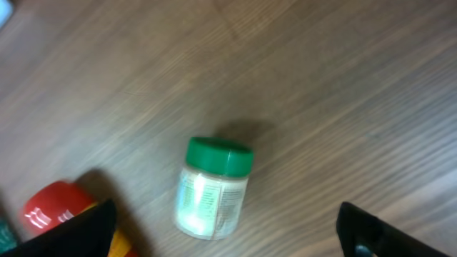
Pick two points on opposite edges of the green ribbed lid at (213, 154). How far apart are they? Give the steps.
Physical size ≈ 6.2 cm
Opposite edges: (188, 150), (252, 162)
Apparent size = sqrt((252 - 188)^2 + (162 - 150)^2) = 65 px
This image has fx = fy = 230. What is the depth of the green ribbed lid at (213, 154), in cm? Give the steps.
Depth = focal length * physical size / apparent size = 230 * 6.2 / 65 = 21.9 cm
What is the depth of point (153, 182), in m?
0.290
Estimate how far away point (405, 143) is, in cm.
23.5
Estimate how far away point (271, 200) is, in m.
0.265
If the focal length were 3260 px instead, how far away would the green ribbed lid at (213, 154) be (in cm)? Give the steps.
Depth = focal length * physical size / apparent size = 3260 * 6.2 / 65 = 311.0 cm
